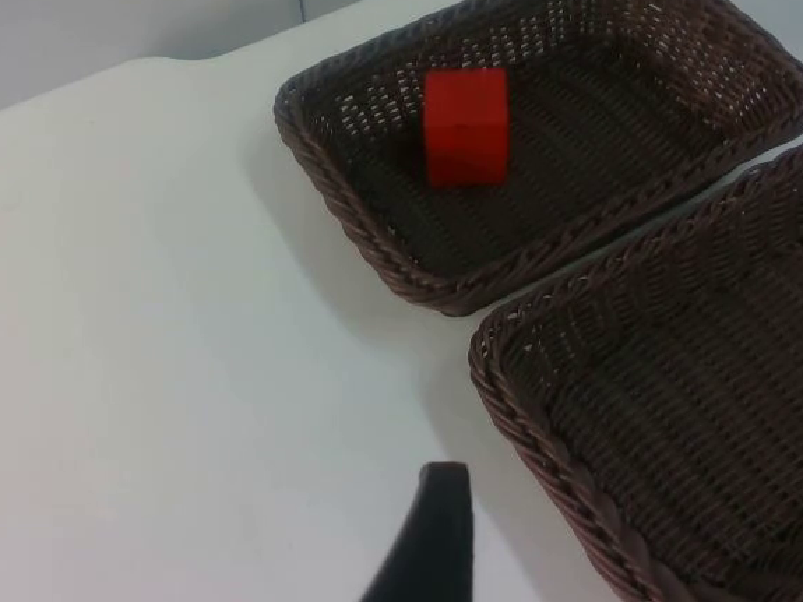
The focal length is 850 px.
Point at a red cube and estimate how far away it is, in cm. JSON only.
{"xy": [467, 101], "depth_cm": 50.3}
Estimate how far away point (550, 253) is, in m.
0.442
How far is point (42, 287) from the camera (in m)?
0.523
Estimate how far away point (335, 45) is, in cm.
63.2
